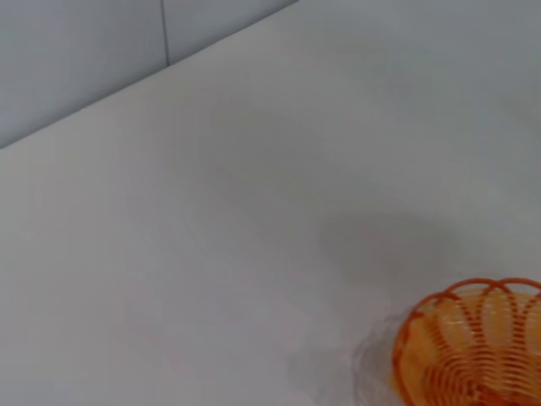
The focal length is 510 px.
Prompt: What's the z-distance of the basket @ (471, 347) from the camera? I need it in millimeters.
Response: approx. 322 mm

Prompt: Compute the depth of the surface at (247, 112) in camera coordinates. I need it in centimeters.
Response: approx. 46.4 cm

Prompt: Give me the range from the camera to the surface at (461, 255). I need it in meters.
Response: approx. 0.388 m

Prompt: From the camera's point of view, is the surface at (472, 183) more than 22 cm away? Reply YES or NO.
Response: YES

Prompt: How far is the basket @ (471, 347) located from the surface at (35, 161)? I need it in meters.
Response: approx. 0.343 m

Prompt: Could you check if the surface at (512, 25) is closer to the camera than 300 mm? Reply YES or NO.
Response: NO

